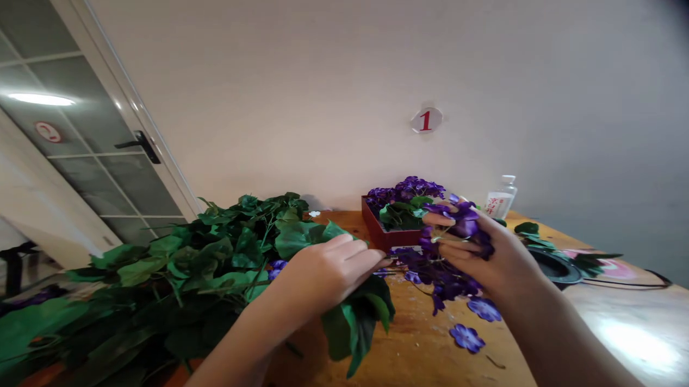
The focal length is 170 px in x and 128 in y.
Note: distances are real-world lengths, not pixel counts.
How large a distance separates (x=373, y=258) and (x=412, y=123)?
2.038 feet

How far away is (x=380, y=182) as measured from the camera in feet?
2.289

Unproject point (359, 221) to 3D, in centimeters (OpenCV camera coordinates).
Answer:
(5.8, 14.8, 66.5)

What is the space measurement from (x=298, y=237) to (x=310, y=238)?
1.5 cm

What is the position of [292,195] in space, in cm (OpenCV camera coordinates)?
(-20.6, 1.5, 68.1)

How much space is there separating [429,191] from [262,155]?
65.6cm

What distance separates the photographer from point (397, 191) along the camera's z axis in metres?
0.610

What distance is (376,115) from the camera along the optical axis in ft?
1.950

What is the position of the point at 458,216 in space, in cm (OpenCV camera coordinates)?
(11.8, 3.2, 17.6)

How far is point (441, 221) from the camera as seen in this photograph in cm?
17.6

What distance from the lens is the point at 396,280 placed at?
0.374 meters

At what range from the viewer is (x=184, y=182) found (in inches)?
30.97

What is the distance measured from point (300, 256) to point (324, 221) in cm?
50.2

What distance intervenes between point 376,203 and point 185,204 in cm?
94.8

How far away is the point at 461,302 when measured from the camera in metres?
0.318

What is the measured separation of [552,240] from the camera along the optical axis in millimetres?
511

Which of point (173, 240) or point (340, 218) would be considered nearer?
point (173, 240)

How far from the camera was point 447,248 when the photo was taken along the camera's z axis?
0.578 ft

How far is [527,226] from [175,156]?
4.424 feet
